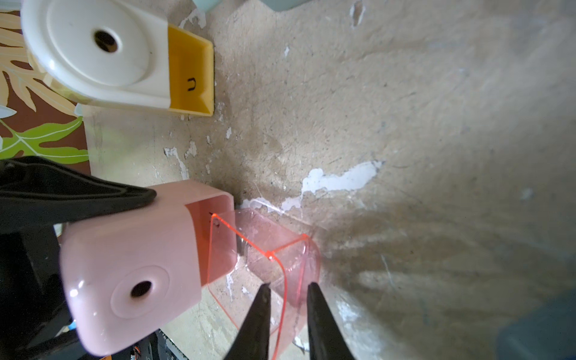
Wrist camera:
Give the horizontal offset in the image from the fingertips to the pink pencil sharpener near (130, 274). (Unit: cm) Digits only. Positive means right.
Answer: -7
